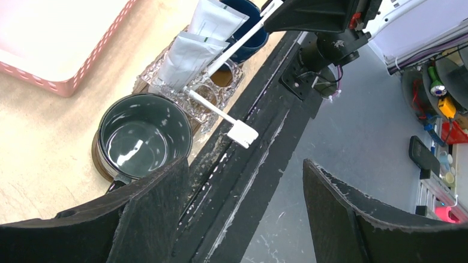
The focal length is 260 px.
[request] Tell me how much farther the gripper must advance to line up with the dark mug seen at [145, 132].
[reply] approx. 12.5 cm
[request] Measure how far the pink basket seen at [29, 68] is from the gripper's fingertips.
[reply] approx. 24.5 cm
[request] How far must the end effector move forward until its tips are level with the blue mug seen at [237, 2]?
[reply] approx. 31.2 cm
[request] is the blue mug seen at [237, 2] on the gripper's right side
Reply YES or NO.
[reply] NO
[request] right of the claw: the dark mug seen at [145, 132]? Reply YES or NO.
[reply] NO
